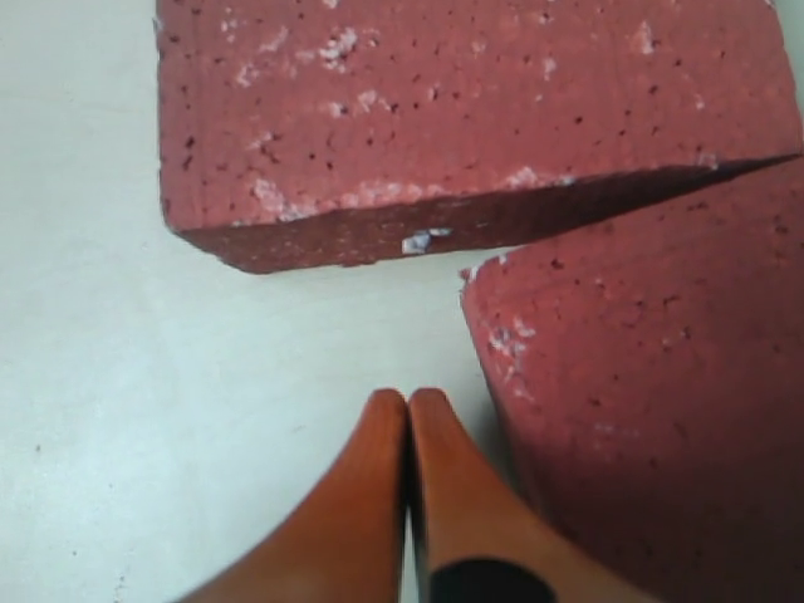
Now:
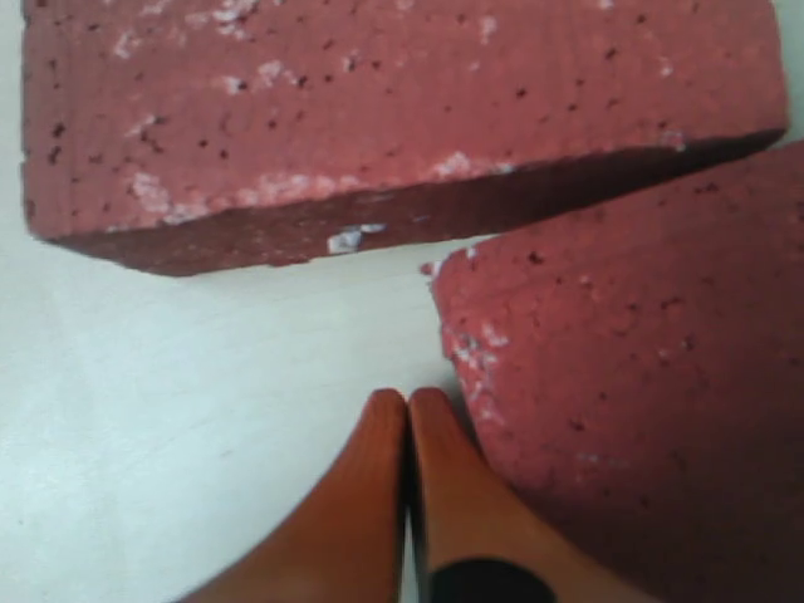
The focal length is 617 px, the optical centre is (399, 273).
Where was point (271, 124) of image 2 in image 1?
[369, 142]
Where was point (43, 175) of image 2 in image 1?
[177, 178]
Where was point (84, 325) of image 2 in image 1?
[179, 315]
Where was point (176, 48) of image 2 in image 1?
[288, 79]
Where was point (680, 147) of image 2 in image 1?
[714, 166]
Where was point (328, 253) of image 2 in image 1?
[399, 253]
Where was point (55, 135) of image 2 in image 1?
[187, 146]
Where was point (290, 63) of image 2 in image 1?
[384, 93]
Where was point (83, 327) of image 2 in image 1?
[178, 316]
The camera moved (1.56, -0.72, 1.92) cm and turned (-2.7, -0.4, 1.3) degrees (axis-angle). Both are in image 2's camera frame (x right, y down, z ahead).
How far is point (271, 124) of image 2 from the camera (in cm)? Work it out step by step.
Same point in image 1: (369, 142)
Lens distortion: small
Corrected for the turn = (369, 142) rotated by (2.7, 0.4, -1.3) degrees = (370, 112)
Shift in x = 370 - 271 = 99 px
Pixels from centre = 370 - 399 = -29 px
Depth = (focal length * move right - pixels from centre * move ahead) / shift = (617 * 1.56 - (-29) * 1.92) / 99 = (962.52 - (-55.68)) / 99 = 1018.2 / 99 = 10.3 cm
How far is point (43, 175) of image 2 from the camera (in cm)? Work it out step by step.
Same point in image 1: (177, 178)
Lens distortion: small
Corrected for the turn = (177, 178) rotated by (2.7, 0.4, -1.3) degrees = (178, 153)
Shift in x = 178 - 43 = 135 px
Pixels from centre = 178 - 399 = -221 px
Depth = (focal length * move right - pixels from centre * move ahead) / shift = (617 * 1.56 - (-221) * 1.92) / 135 = (962.52 - (-424.32)) / 135 = 1386.84 / 135 = 10.3 cm
